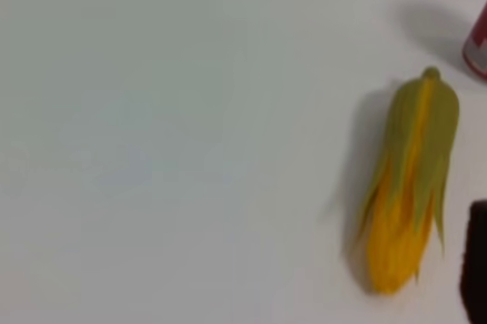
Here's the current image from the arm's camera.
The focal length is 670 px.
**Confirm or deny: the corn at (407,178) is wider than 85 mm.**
no

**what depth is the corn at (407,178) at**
The camera is 41.2 cm from the corn at (407,178).

